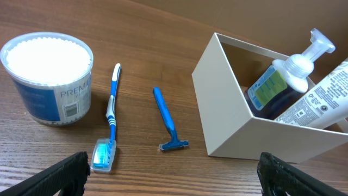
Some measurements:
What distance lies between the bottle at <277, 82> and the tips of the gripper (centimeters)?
about 29.0 cm
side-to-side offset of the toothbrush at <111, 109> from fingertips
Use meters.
left: 0.088 m
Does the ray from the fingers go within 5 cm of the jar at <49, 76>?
no
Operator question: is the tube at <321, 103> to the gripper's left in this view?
no
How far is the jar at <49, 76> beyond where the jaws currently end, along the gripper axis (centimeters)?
about 9.4 cm
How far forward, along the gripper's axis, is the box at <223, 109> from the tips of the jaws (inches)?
about 5.7 in
